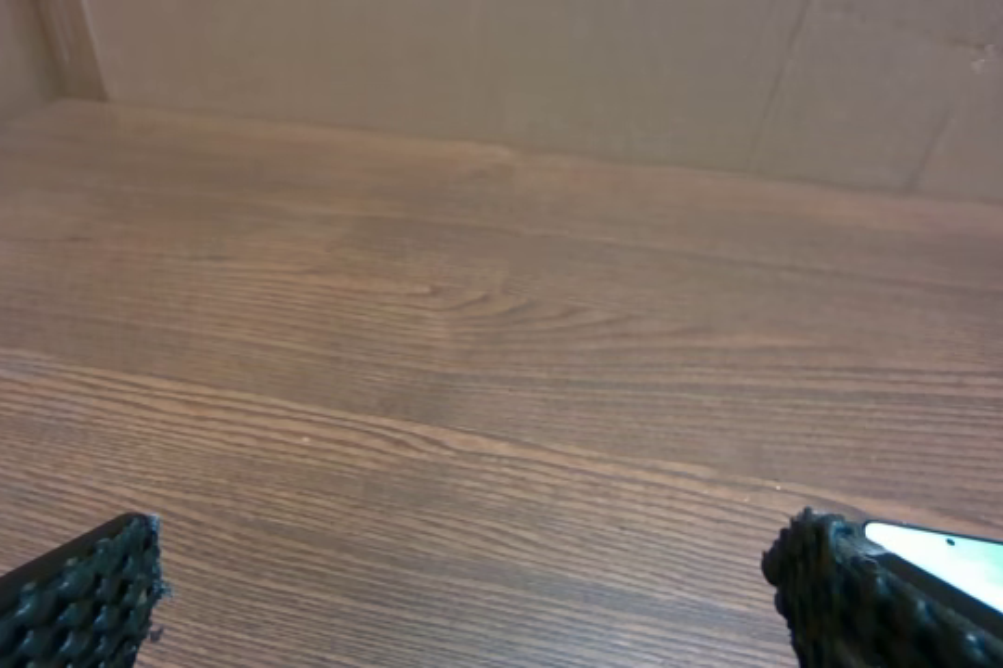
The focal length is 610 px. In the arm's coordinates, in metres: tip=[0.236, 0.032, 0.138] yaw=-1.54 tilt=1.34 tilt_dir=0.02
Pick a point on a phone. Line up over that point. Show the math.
Phone: pixel (979, 574)
Spot straight below the gripper: below the picture
Offset right in the picture ≈ 0.231 m
Offset up in the picture ≈ 0.078 m
Picture right, in the arm's axes = (cos(yaw), sin(yaw)) = (cos(-1.54), sin(-1.54)) = (0.031, -1.000)
Picture up, in the arm's axes = (-sin(yaw), cos(yaw)) = (1.000, 0.031)
Move = offset right × picture right + offset up × picture up = 0.231 × (0.031, -1.000) + 0.078 × (1.000, 0.031) = (0.085, -0.229) m
New position = tip + move = (0.236, 0.032) + (0.085, -0.229) = (0.321, -0.197) m
Distance to move = √(0.085² + (-0.229)²) = 0.244 m
Lined up to begin with (within 0.02 m)? 0.244 ≥ 0.02, so no
